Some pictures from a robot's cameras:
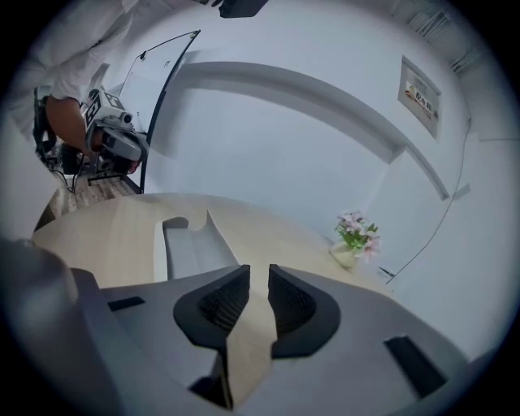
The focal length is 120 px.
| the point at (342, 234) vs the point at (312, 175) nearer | The point at (342, 234). |
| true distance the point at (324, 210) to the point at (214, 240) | 30.0 inches. |
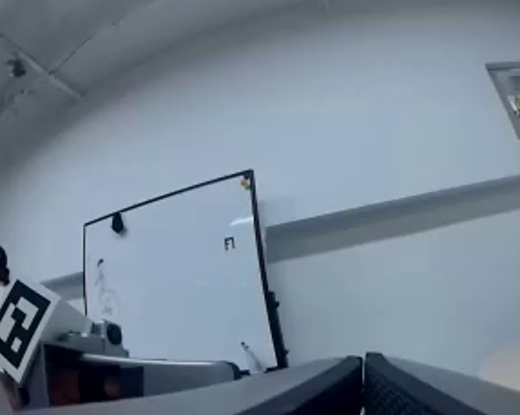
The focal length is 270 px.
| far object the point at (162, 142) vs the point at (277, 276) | The point at (162, 142). |
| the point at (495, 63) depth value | 46.1 inches. |
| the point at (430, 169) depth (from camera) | 45.6 inches. |
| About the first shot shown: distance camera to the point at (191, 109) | 31.2 inches. |
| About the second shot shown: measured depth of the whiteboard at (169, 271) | 55.4 inches. |
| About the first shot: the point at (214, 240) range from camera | 9.0 inches. |
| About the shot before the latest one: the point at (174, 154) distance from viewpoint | 36.6 inches. |
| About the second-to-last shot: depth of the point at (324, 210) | 30.6 inches. |
